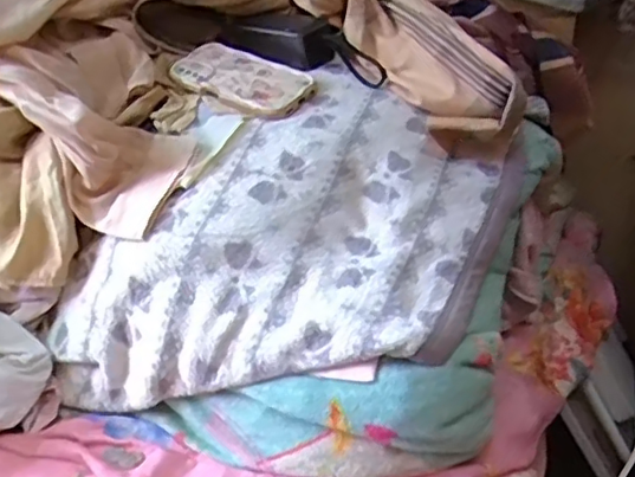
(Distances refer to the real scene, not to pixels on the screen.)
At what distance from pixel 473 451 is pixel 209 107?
456 mm

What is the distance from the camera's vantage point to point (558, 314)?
34.95 inches

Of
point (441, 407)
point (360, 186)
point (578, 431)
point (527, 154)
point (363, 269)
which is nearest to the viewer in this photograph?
point (441, 407)

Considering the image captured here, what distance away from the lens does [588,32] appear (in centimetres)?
109.0

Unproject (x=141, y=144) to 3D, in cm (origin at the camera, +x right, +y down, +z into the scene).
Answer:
(-18.6, -9.9, 73.6)

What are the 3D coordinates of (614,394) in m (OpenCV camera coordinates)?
(0.429, 0.226, 0.977)

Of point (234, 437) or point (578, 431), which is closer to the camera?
point (234, 437)

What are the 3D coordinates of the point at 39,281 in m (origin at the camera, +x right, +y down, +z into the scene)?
(-0.279, 0.043, 0.701)

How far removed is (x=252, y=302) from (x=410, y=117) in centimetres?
27.8

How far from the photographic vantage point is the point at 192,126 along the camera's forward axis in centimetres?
75.4

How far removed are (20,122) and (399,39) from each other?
420mm

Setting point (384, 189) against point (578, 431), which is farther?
point (578, 431)

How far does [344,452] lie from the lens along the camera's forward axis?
1.943ft

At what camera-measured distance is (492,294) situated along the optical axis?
653 mm

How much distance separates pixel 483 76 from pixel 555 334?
34.7cm

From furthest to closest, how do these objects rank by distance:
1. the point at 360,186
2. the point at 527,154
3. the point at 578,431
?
1. the point at 578,431
2. the point at 527,154
3. the point at 360,186

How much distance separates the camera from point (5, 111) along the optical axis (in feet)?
2.34

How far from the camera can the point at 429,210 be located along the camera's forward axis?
0.67 m

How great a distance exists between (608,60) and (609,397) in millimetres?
550

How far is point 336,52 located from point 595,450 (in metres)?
0.60

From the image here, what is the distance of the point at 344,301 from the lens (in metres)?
0.59

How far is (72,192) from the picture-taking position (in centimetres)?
70.5
